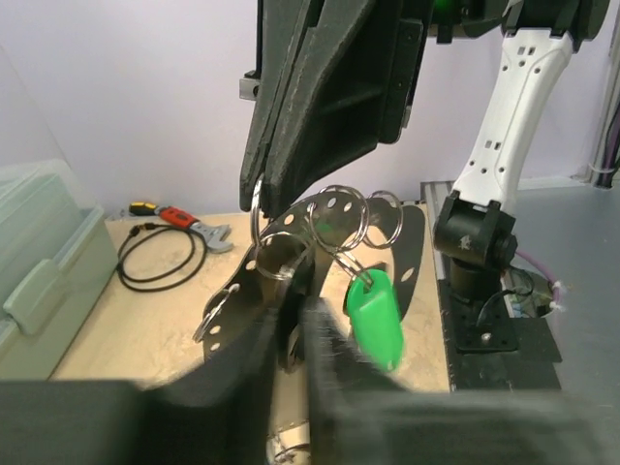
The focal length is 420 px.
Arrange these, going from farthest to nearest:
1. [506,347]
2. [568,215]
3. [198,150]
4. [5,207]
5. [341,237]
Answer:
[198,150] → [568,215] → [5,207] → [506,347] → [341,237]

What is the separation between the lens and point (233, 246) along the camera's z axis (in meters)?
0.743

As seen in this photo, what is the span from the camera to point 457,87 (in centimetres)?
67.9

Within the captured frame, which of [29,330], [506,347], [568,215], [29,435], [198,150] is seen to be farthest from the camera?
[198,150]

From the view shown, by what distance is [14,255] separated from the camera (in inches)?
20.98

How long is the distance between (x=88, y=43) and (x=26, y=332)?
0.508 m

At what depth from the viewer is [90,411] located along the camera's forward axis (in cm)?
3.3

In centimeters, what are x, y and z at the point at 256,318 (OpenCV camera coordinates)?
(-1.6, 2.6, 12.6)

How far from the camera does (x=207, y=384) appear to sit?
0.076 meters

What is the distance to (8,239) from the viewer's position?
20.84 inches

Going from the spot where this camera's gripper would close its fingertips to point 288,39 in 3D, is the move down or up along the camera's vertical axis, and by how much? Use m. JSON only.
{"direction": "up", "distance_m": 0.086}

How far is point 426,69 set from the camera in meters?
0.670

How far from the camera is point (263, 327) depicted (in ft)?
0.375

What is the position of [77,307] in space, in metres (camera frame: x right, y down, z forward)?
(-0.345, 0.111, 0.619)

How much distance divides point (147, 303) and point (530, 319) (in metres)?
0.548

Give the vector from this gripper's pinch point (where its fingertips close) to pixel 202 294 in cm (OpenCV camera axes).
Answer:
(-16.2, 7.2, 50.3)

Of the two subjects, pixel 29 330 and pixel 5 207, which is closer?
pixel 29 330

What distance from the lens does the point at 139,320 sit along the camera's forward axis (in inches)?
24.70

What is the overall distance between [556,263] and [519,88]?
270mm

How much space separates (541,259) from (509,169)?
213 mm

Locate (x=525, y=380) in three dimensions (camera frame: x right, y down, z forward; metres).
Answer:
(0.234, 0.160, 0.442)

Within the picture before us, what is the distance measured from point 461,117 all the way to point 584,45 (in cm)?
19.9

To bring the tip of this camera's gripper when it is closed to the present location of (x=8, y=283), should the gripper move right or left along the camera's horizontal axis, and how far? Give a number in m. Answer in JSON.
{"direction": "left", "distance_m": 0.368}

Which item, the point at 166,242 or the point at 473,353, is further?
the point at 166,242

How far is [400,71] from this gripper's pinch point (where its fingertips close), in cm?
10.1

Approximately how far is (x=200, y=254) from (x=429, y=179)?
448 millimetres

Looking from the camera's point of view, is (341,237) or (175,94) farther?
(175,94)
